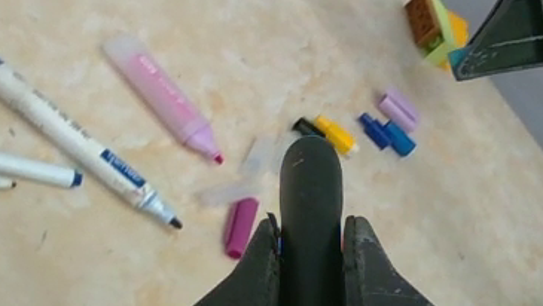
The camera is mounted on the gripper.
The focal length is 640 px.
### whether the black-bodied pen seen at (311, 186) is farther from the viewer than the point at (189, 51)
no

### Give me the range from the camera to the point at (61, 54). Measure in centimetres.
39.1

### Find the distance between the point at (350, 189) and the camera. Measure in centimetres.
48.3

